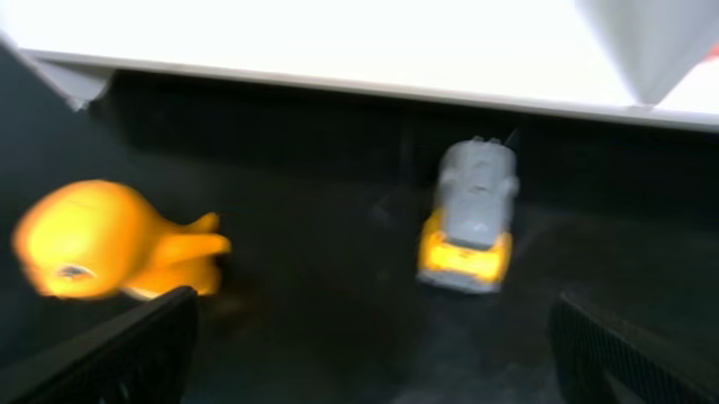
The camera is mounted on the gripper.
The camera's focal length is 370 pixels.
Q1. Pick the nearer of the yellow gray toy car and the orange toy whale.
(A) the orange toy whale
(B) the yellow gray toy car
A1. A

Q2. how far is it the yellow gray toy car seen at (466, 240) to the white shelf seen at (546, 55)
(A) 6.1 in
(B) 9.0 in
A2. A

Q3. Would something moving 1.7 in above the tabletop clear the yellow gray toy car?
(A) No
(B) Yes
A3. A

